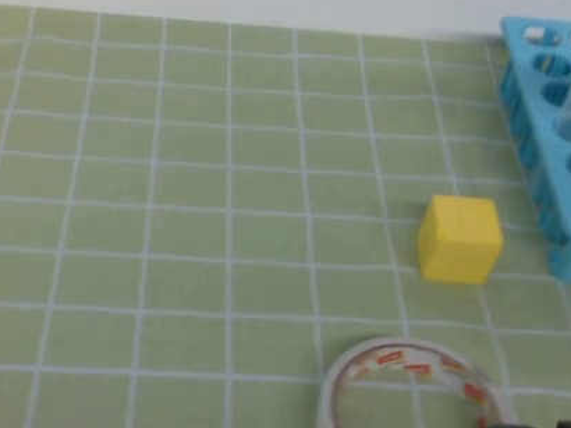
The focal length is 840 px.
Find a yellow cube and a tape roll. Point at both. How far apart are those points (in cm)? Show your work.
Yellow cube: pixel (460, 233), depth ~ 49.8 cm
Tape roll: pixel (425, 358), depth ~ 46.3 cm
Gap in the image plane ~ 7.6 cm
Depth gap = 49.8 - 46.3 = 3.5 cm
Straight-line distance = sqrt(gap in the image plane**2 + depth gap**2) = sqrt(7.6**2 + 3.5**2) = 8.4 cm
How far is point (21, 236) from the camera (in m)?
0.522
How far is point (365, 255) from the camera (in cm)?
53.2
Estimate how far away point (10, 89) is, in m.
0.623
